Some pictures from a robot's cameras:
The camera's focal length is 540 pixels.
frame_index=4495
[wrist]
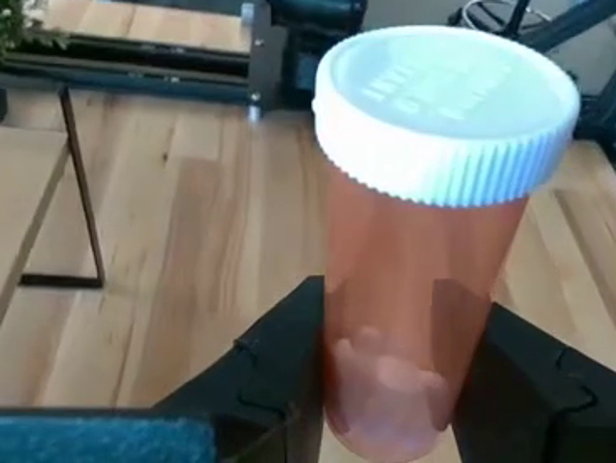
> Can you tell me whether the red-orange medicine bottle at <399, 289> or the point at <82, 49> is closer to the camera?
the red-orange medicine bottle at <399, 289>
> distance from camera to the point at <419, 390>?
7.9 centimetres
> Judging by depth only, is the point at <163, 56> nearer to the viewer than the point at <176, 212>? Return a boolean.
false
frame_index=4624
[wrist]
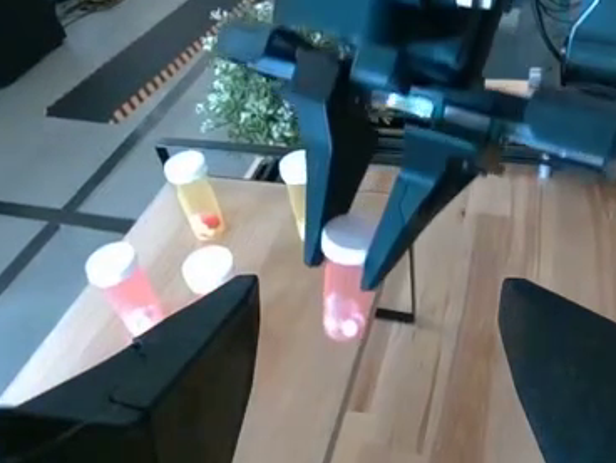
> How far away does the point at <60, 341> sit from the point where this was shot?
35.1 centimetres
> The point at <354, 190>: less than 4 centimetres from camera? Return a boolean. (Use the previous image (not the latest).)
false
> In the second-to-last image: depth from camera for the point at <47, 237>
44.2 centimetres
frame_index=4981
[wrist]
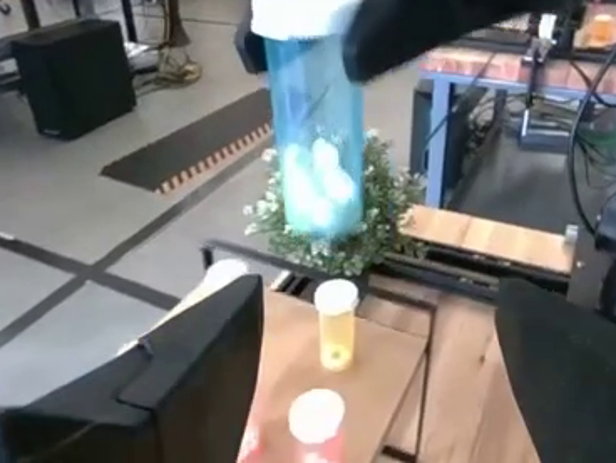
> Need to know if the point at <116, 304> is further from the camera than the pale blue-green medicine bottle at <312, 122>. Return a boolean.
true
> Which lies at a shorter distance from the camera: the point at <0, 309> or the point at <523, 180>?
the point at <0, 309>
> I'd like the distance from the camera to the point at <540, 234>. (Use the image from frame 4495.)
51.6 centimetres
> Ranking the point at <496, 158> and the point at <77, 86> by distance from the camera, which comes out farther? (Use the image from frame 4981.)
the point at <77, 86>
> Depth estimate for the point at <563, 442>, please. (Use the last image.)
8.1 centimetres
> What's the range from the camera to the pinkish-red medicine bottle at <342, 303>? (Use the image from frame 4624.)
25.7 centimetres
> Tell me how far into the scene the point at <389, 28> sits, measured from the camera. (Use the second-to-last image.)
17.9 centimetres
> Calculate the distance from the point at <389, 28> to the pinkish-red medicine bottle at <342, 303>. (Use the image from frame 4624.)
12.9 centimetres
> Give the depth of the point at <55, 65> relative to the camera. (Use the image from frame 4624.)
308.0 centimetres
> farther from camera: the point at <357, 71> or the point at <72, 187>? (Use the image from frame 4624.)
the point at <72, 187>
